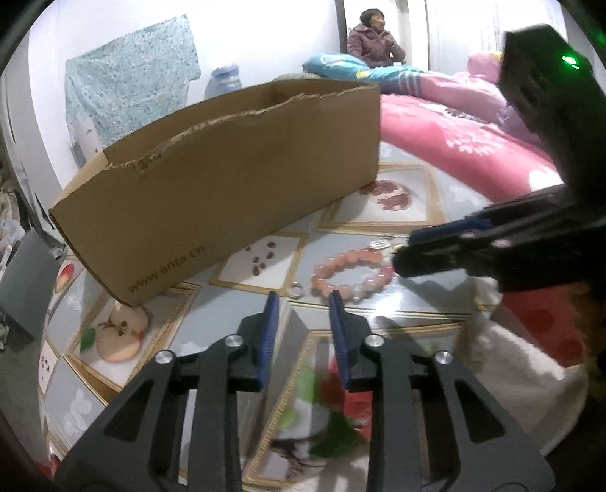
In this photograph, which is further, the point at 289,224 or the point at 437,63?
the point at 437,63

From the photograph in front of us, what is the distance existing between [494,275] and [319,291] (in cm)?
11.7

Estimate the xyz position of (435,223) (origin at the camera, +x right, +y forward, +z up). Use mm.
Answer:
(127, 201, 17)

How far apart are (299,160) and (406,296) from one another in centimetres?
13.6

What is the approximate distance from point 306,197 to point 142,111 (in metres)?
2.234

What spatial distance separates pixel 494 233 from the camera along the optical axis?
0.074 metres

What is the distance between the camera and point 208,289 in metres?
0.173

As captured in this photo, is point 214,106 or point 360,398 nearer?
point 360,398

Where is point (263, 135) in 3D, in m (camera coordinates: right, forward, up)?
(-0.030, 0.153, 0.076)

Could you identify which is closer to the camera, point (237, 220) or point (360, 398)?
point (360, 398)

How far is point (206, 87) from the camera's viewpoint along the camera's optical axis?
169.9 cm

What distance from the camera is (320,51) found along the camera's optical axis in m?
2.007

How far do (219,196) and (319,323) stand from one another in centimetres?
11.3

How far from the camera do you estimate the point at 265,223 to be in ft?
0.662

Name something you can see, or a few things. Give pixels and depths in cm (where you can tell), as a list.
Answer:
- pink quilted bed (455, 140): 28.8 cm
- small silver ring (296, 290)
- person (373, 42)

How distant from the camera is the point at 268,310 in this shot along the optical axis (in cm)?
10.3

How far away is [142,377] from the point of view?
0.170 ft

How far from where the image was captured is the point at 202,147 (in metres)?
0.132
